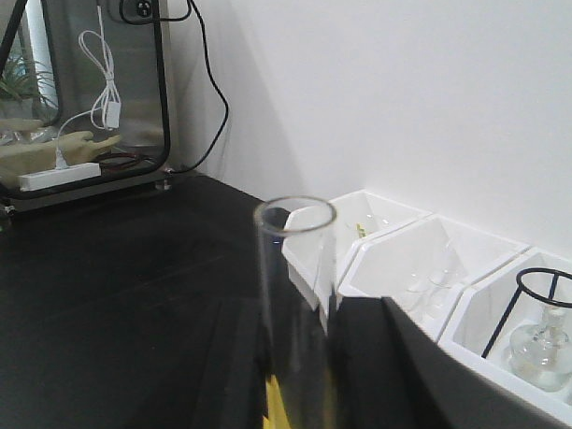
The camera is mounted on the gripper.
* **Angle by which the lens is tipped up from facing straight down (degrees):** 67
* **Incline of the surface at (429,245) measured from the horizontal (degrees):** 80
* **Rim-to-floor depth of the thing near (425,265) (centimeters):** 10.5
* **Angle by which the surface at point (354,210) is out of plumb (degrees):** 13
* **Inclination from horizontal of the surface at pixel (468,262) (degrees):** 86
